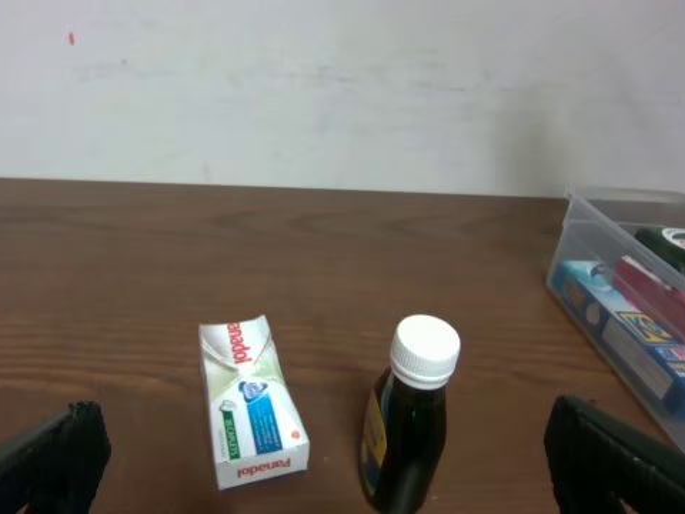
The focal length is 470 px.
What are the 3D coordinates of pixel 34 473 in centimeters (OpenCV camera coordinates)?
(-4.9, 3.4, 7.0)

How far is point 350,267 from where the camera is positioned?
46.5 cm

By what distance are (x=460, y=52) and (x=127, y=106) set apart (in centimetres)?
39.6

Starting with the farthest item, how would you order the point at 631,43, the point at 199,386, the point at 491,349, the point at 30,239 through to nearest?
1. the point at 631,43
2. the point at 30,239
3. the point at 491,349
4. the point at 199,386

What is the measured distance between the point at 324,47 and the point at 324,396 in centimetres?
39.4

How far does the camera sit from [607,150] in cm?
64.3

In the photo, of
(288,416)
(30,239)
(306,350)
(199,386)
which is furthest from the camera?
(30,239)

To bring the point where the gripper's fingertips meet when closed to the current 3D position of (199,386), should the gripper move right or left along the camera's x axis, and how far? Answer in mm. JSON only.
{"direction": "left", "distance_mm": 93}

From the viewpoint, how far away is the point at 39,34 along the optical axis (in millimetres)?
482

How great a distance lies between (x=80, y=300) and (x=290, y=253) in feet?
0.649

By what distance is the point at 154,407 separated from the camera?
0.965ft

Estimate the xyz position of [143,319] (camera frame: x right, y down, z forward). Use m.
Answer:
(-0.162, 0.050, 0.367)

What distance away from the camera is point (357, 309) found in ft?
1.339

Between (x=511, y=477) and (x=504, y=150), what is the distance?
17.76 inches

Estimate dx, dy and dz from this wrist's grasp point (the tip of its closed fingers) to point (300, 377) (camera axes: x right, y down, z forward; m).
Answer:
(-0.024, 0.052, 0.236)

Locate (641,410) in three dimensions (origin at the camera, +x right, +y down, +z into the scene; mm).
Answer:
(213, 110, 341)

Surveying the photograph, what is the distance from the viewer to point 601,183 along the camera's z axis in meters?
0.670

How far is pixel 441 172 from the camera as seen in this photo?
2.067ft

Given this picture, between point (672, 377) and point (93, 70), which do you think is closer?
point (672, 377)

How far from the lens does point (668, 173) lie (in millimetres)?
675

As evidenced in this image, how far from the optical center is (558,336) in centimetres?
40.5

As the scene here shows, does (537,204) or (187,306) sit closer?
(187,306)

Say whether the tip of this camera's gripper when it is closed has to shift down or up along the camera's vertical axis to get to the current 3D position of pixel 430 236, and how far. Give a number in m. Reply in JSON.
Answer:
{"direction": "up", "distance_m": 0.058}

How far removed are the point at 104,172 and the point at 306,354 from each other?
0.395 metres

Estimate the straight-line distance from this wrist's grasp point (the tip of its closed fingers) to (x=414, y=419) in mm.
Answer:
135

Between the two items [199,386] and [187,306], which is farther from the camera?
[187,306]

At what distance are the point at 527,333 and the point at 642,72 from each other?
408 millimetres
